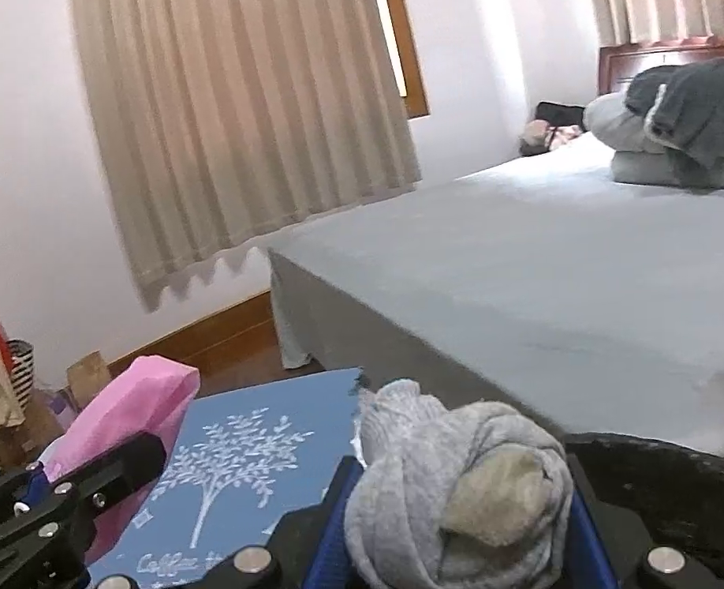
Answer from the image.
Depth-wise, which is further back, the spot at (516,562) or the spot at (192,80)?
The spot at (192,80).
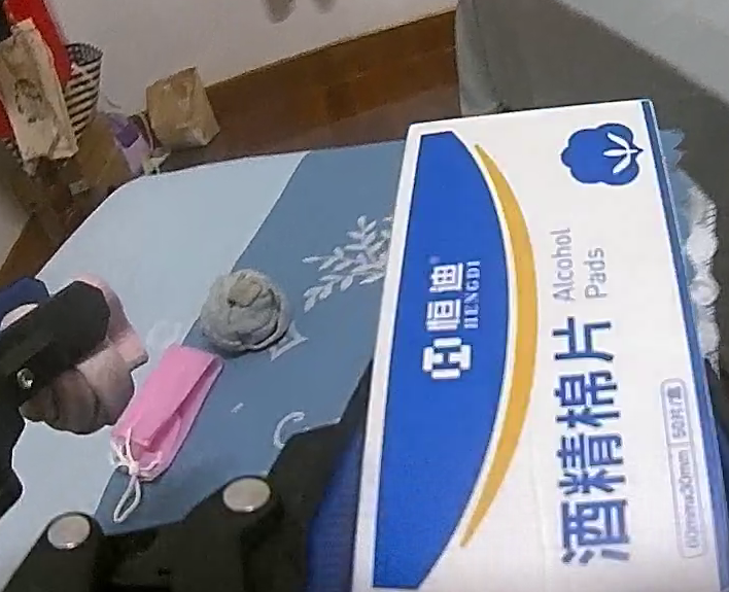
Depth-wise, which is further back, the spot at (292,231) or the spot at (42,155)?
The spot at (42,155).
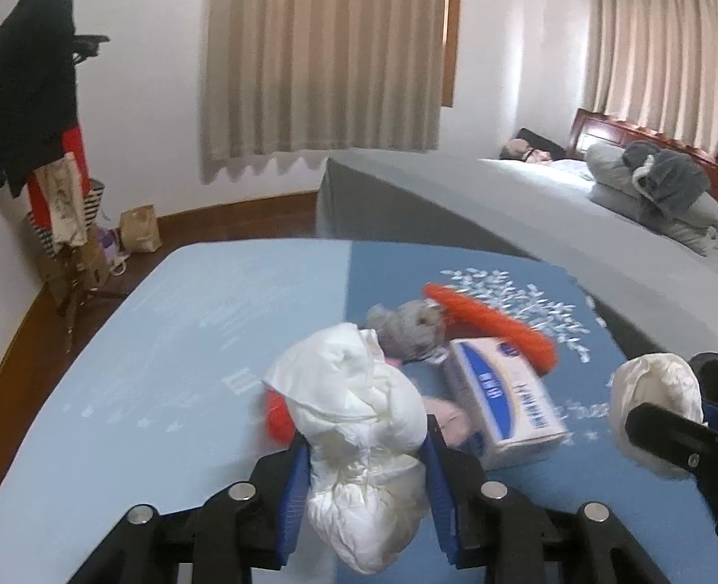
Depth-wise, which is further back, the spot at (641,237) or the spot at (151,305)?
The spot at (641,237).
